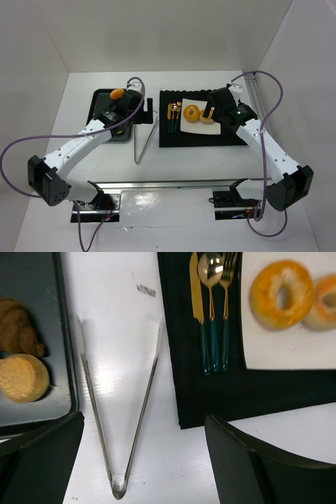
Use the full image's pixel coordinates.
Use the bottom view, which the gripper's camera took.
The gap between the jaw tips and the brown croissant at (x=2, y=323) is about 9.6 in.
Given the dark tray at (x=20, y=407) and the small round bun at (x=22, y=377), the closer one to the gripper is the small round bun.
